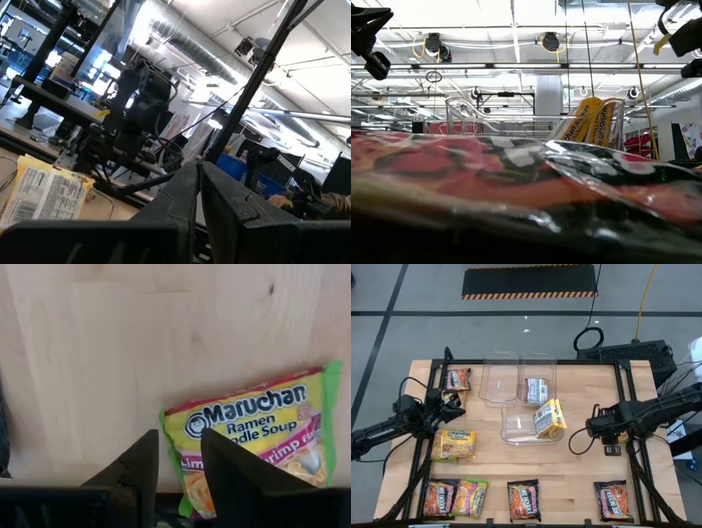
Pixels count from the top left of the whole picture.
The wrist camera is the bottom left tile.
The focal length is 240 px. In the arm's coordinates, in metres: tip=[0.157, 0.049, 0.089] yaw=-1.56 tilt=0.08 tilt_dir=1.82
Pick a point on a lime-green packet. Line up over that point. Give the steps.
Lime-green packet: pixel (258, 436)
Where the gripper would land: (178, 376)
Gap right in the picture ~ 0.064 m
Gap up in the picture ~ -0.041 m
Picture right, in the arm's axes = (cos(yaw), sin(yaw)) = (cos(-1.56), sin(-1.56)) = (0.011, -1.000)
Picture up, in the arm's axes = (-sin(yaw), cos(yaw)) = (1.000, 0.011)
Move = gap right * picture right + gap up * picture up = 0.064 * (0.011, -1.000) + (-0.041) * (1.000, 0.011) = (-0.040, -0.064) m
Target = tip + move = (0.157, 0.049) + (-0.040, -0.064) = (0.117, -0.015) m
Distance to move = sqrt((-0.040)**2 + (-0.064)**2) = 0.075 m
Lined up to begin with (within 0.02 m)? 0.075 >= 0.02, so no
